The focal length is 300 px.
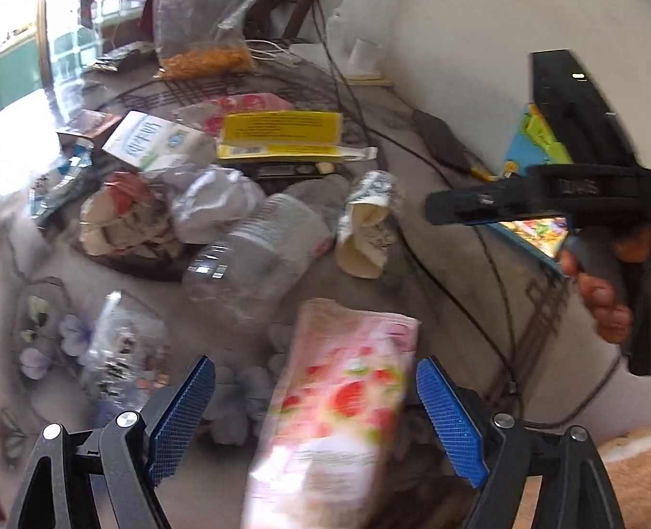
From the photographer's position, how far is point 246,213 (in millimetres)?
174

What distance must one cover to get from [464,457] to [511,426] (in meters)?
0.02

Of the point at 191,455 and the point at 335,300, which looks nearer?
the point at 191,455

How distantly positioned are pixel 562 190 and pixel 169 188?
0.22m

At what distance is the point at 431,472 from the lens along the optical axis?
0.17 meters

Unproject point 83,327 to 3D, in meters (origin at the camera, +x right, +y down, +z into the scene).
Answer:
(-0.170, 0.041, 0.151)

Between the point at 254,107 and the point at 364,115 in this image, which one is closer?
the point at 254,107

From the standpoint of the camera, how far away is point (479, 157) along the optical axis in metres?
0.50

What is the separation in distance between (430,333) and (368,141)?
0.27 m

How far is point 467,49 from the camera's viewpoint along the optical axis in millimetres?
411

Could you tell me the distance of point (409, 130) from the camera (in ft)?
1.48

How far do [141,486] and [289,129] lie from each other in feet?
0.91

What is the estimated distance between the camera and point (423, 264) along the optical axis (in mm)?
275

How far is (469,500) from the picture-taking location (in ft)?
0.51

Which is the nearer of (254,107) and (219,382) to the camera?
(219,382)

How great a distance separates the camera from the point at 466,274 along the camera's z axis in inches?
11.33

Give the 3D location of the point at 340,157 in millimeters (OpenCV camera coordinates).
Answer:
(15, -102, 269)

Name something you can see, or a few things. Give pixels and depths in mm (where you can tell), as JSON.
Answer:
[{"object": "pink strawberry-print pouch", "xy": [335, 438]}, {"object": "yellow carton", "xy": [282, 135], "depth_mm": 256}, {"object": "clear plastic bottle", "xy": [259, 257]}, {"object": "crushed paper cup", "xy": [363, 223], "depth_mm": 221}]
